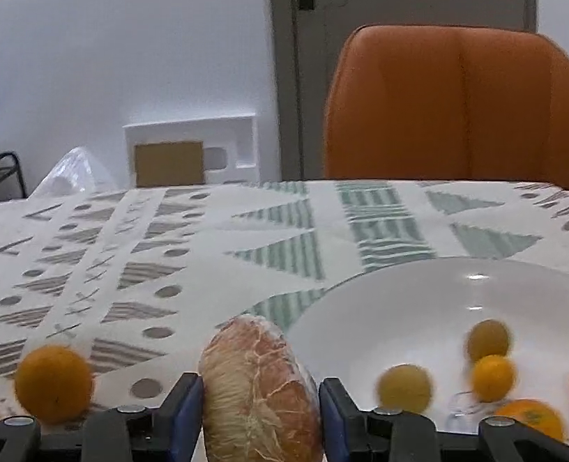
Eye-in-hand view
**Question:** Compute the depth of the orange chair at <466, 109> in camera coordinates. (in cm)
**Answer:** About 78 centimeters

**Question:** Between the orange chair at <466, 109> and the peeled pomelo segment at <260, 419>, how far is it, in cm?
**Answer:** About 77 centimeters

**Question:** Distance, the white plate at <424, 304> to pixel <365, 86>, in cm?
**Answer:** About 50 centimeters

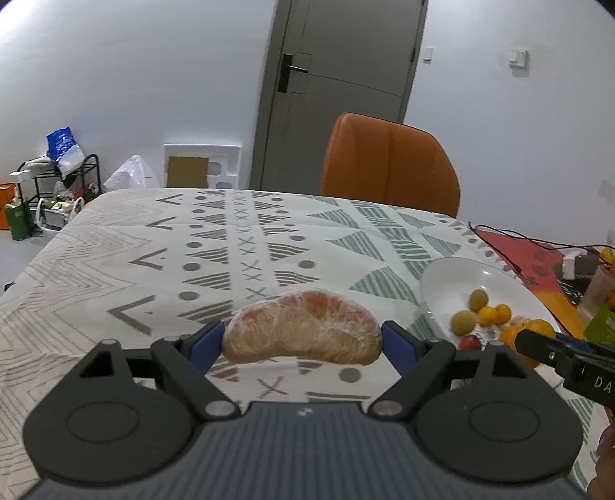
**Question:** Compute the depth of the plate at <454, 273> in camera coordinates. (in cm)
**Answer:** About 32 centimeters

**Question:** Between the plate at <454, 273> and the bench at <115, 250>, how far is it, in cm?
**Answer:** About 41 centimeters

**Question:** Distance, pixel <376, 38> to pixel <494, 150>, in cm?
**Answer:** About 100 centimeters

